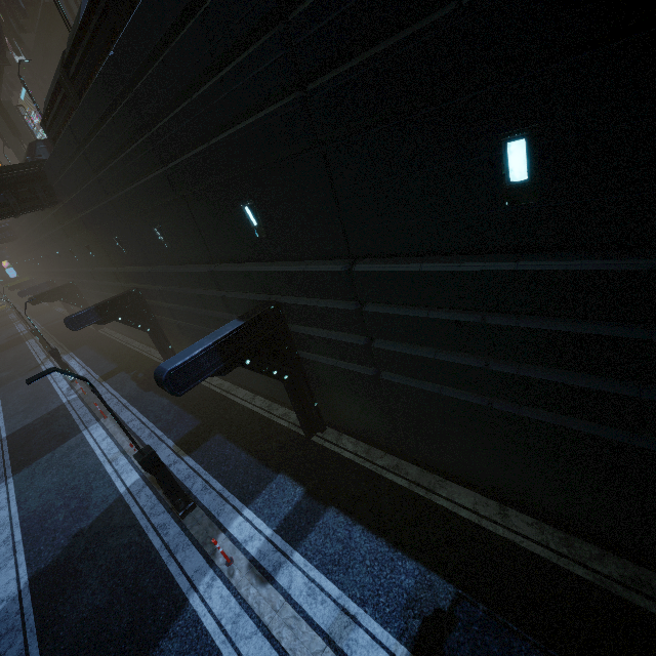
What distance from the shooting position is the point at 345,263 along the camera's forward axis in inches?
279

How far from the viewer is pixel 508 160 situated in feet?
13.9

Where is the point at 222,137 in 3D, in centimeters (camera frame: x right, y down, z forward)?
(-235, -425, 733)

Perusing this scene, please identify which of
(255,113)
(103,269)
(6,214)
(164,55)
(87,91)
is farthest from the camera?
(103,269)

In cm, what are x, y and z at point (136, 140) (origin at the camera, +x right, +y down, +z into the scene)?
(-598, -585, 1026)

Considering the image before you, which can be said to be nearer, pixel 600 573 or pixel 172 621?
pixel 600 573

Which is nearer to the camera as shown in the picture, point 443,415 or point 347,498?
point 443,415

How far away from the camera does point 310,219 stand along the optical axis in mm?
7180

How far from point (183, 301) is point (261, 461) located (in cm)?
764

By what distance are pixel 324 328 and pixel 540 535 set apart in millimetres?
6497

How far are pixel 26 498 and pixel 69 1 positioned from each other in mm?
35618

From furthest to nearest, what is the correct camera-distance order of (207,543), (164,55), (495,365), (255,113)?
1. (207,543)
2. (164,55)
3. (255,113)
4. (495,365)

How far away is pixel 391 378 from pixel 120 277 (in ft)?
58.5

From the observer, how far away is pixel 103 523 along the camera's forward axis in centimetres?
1047

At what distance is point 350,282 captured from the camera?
7156 mm

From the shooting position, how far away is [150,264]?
15844 millimetres

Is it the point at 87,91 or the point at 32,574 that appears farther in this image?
the point at 87,91

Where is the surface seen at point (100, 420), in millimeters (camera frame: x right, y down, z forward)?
(-11216, 4582, 16203)

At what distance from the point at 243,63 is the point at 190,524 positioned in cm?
1135

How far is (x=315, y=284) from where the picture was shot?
7852mm

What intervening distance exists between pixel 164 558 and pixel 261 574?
304 centimetres

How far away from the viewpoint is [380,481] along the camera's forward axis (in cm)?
902

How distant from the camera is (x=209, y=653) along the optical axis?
6688 millimetres
